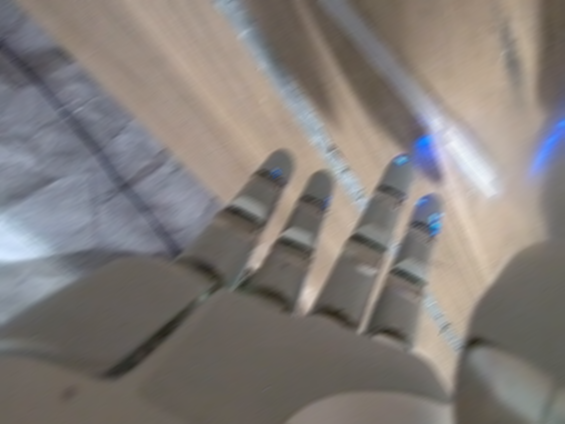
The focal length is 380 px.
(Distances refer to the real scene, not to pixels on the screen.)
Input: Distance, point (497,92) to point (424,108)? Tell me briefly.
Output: Straight-line distance, point (497,92) to point (424,108): 33 mm.
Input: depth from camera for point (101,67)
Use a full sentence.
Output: The distance between the lens and point (101,67) is 361 mm.
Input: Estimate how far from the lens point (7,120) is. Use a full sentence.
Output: The camera sees point (7,120) at a depth of 372 mm.
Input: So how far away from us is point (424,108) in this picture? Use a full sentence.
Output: The camera depth at point (424,108) is 155 mm.
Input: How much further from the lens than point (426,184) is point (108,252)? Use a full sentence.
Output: With point (426,184) set to zero depth, point (108,252) sits at 254 mm.
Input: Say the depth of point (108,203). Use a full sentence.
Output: The picture puts point (108,203) at a depth of 439 mm.
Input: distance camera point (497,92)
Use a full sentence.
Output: The depth of point (497,92) is 126 mm.
